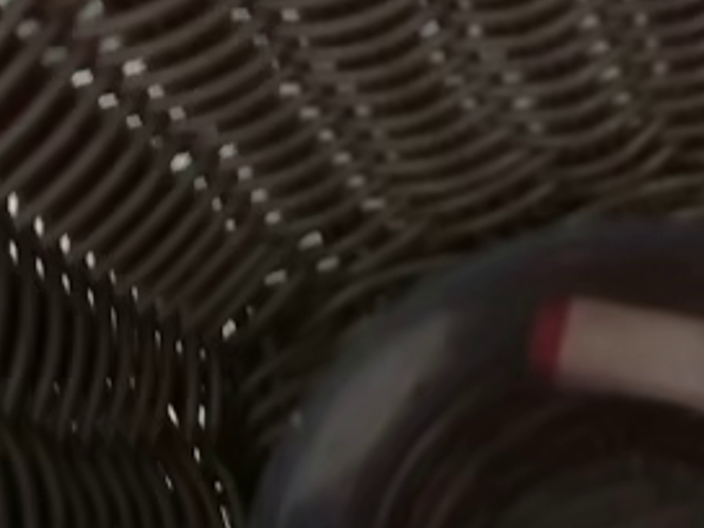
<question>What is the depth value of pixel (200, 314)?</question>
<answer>24.4 cm</answer>
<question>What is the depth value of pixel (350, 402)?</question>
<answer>15.0 cm</answer>
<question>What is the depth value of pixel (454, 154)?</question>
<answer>23.7 cm</answer>
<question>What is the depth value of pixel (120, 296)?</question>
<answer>23.0 cm</answer>
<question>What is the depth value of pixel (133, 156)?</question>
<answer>21.7 cm</answer>
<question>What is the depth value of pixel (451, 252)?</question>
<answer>25.0 cm</answer>
